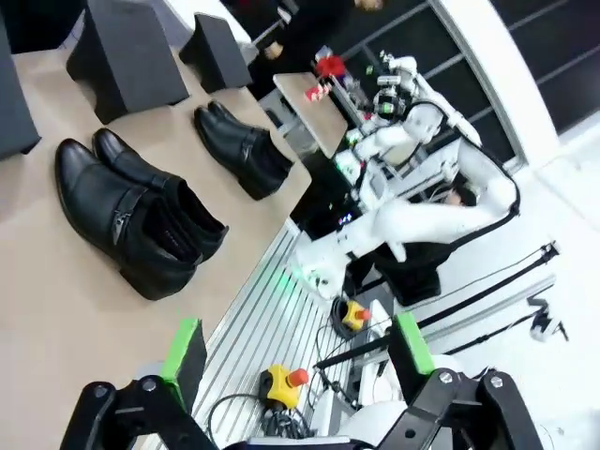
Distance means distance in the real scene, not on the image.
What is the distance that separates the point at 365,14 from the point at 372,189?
298.6cm

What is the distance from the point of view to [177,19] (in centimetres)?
104.0

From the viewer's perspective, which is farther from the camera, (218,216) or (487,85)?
(487,85)

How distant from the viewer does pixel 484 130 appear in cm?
422.3

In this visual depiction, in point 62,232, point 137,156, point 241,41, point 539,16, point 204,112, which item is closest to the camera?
point 62,232

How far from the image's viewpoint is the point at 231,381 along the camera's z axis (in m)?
0.67

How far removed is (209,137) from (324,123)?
1.68m

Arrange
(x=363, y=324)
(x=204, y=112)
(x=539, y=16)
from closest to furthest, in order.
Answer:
(x=204, y=112), (x=363, y=324), (x=539, y=16)

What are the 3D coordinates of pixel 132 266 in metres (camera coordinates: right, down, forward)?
(-0.217, 0.047, 0.404)

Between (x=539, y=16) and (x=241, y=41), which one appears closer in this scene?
(x=241, y=41)

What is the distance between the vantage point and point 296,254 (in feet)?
3.65

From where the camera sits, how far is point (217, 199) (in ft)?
2.29

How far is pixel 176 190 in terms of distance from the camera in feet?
1.51

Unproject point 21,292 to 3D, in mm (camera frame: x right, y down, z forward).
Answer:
(-321, 71, 293)

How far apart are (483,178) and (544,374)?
6.497ft

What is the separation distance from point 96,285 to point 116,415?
375 mm

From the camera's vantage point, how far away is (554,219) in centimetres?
299.2

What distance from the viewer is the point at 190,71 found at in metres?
0.85

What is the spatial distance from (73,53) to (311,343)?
939mm

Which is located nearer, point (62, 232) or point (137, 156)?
point (62, 232)

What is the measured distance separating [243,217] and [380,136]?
4.883ft

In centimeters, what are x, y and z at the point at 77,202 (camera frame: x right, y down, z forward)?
(-29.0, -3.7, 37.8)

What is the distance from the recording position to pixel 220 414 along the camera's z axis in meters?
0.60
